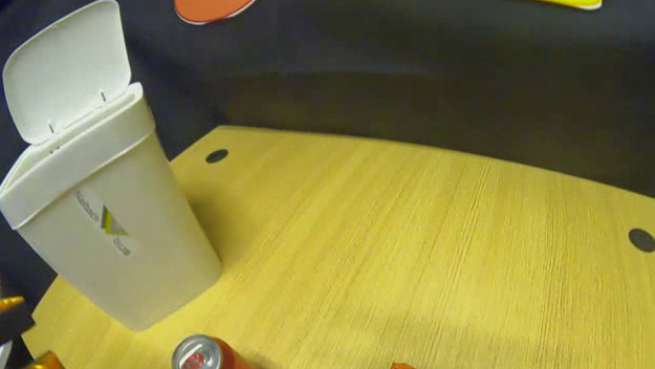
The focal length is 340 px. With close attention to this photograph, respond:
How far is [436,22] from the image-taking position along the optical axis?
43.7cm

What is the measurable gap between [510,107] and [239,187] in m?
0.493

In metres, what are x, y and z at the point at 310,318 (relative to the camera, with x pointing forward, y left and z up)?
(0.357, 0.025, -0.170)

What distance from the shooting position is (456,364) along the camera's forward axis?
273 millimetres

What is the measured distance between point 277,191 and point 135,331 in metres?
0.348

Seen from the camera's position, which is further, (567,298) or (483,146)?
(483,146)

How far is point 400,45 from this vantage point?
1.613ft

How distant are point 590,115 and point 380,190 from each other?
1.207 ft

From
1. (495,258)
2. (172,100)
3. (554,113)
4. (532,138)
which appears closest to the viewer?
(495,258)

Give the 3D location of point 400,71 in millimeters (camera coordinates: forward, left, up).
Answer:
(524, -108, 216)

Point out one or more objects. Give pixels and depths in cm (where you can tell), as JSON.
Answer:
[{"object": "bin", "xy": [107, 229]}, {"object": "counter", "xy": [476, 282], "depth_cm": 35.3}]

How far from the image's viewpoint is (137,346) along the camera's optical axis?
1.201 feet

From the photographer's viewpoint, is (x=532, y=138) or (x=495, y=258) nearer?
(x=495, y=258)

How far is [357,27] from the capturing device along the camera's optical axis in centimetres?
50.4

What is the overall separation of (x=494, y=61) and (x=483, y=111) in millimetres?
104

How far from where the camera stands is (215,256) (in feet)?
1.430

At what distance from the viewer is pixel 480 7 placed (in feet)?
1.274

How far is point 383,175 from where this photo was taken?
567 mm
